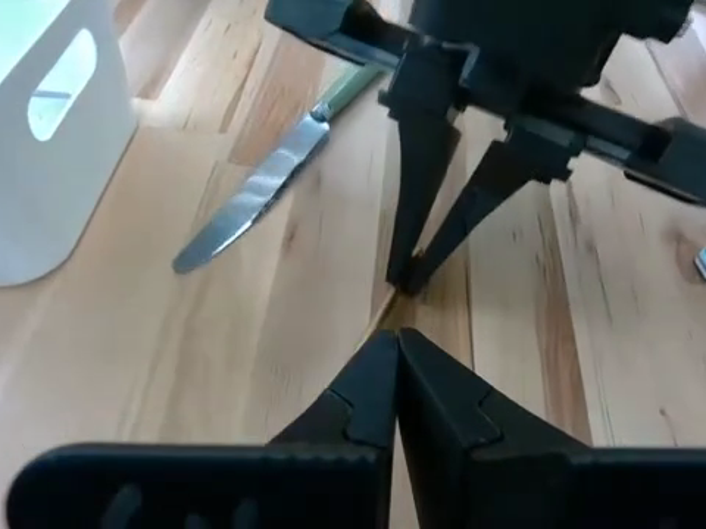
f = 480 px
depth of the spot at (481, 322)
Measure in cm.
It's 19.8 centimetres away.
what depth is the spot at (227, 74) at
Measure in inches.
About 11.2 inches.
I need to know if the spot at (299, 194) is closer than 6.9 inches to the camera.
no
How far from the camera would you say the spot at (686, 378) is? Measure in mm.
About 187 millimetres from the camera.
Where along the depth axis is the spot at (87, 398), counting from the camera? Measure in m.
About 0.172 metres from the camera.
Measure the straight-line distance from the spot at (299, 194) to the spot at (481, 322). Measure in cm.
Approximately 10.5 centimetres.
